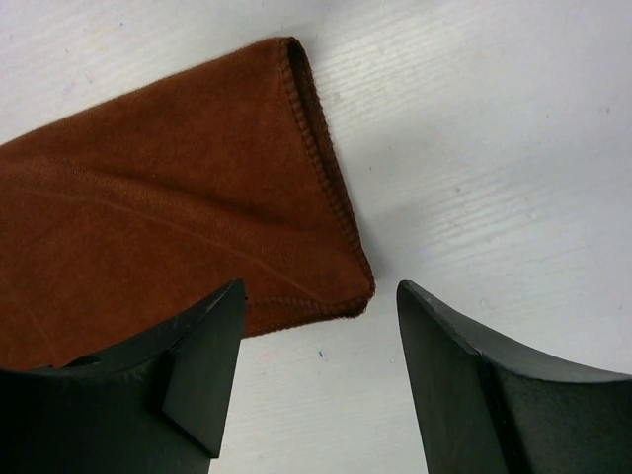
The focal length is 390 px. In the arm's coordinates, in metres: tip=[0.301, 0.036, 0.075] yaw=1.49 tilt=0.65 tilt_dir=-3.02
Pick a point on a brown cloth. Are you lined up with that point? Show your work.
Brown cloth: pixel (196, 182)
Going straight down, the gripper lands at: (337, 251)
Gap right in the image ≈ -0.077 m
Gap up in the image ≈ 0.035 m
Image right, in the arm's axes = (cos(yaw), sin(yaw)) = (cos(1.49), sin(1.49)) = (0.081, 0.997)
Image up, in the arm's axes = (-sin(yaw), cos(yaw)) = (-0.997, 0.081)
Move = gap right × image right + gap up × image up = -0.077 × (0.081, 0.997) + 0.035 × (-0.997, 0.081) = (-0.041, -0.074) m
New position = tip + move = (0.301, 0.036) + (-0.041, -0.074) = (0.260, -0.038) m
Distance to move = √((-0.041)² + (-0.074)²) = 0.085 m
Lined up (within 0.02 m)? 0.085 ≥ 0.02, so no
